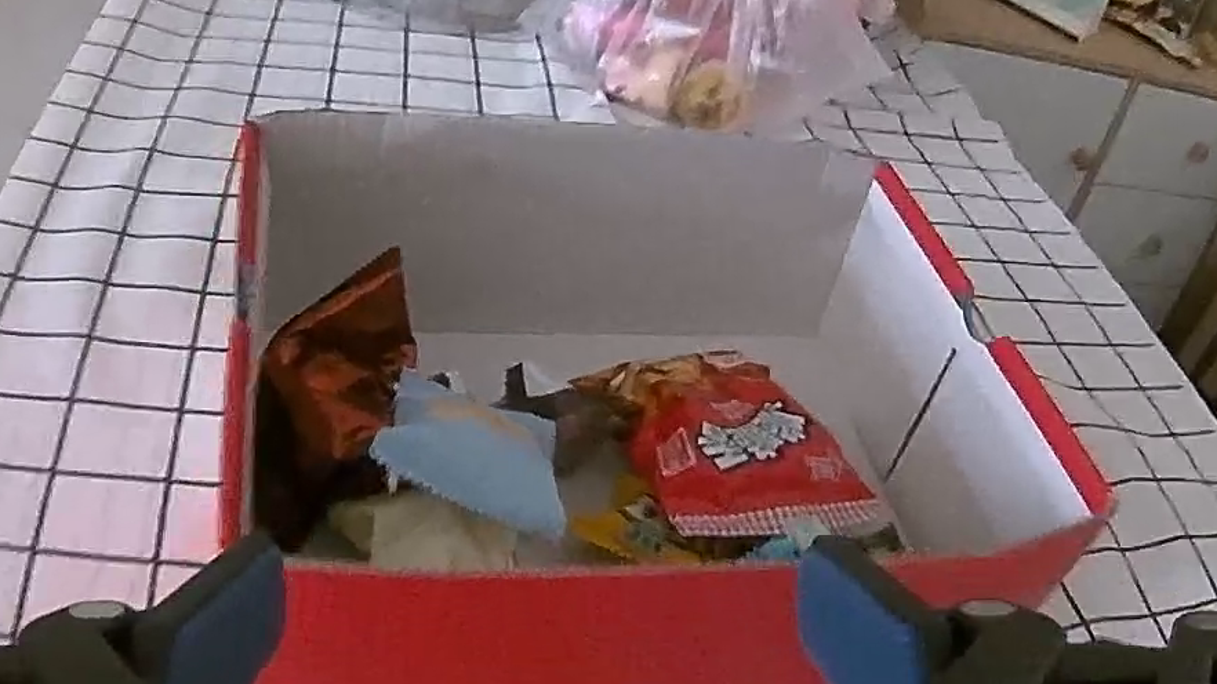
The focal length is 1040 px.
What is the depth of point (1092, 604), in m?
0.395
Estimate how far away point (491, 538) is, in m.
0.314
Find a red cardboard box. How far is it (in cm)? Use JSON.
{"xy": [529, 665], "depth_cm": 27.5}
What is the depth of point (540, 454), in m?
0.311
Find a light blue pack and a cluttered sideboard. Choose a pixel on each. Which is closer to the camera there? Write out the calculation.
Light blue pack: at (480, 458), depth ≈ 30.0 cm
Cluttered sideboard: at (1108, 51), depth ≈ 94.4 cm
Compare the depths: 30.0 < 94.4
Closer: light blue pack
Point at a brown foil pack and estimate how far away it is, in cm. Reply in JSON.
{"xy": [342, 375], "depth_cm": 34.6}
